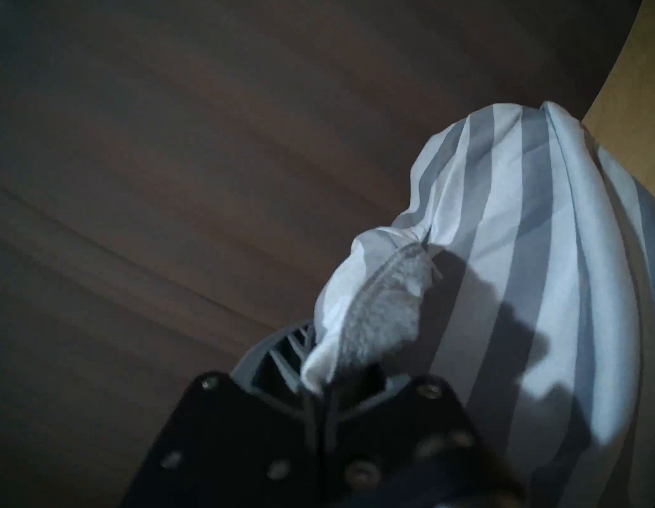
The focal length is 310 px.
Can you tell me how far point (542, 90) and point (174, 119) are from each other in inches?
34.74

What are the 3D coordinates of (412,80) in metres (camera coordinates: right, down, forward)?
(0.189, -0.382, 0.636)

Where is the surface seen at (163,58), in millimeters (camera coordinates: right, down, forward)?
(-341, -405, 559)

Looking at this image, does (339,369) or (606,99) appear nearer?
(339,369)

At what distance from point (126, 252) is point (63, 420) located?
919 mm

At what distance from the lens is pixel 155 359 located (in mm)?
918

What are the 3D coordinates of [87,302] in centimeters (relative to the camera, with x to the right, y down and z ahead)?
(-69.2, 14.8, 80.3)

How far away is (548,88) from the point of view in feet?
2.19

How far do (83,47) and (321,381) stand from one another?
32.76 inches

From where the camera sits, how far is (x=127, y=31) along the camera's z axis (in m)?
0.52

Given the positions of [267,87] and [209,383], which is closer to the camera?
[209,383]

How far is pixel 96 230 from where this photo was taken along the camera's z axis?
0.71 metres

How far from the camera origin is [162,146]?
0.64m

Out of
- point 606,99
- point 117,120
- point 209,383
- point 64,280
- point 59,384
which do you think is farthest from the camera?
point 59,384

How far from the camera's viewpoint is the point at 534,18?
58.4cm

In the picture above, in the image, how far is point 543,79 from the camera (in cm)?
65.6

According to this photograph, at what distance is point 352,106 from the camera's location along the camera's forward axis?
0.65 metres

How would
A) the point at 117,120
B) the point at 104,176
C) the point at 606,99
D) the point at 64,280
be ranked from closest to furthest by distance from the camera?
the point at 606,99, the point at 117,120, the point at 104,176, the point at 64,280

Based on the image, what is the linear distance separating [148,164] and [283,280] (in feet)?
1.45

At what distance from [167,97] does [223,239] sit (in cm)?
35.2

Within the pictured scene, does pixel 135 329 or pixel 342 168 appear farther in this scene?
pixel 135 329

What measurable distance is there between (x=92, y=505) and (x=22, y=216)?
183.4cm

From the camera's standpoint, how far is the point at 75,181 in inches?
25.66
